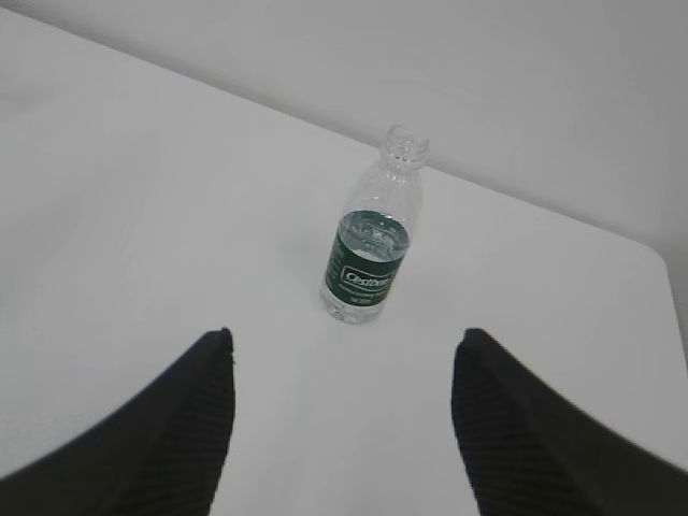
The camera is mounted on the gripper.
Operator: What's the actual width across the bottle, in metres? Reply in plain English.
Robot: The width of the bottle is 0.054 m.
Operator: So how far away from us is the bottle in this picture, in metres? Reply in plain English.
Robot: From the viewpoint of this photo, the bottle is 0.387 m away.
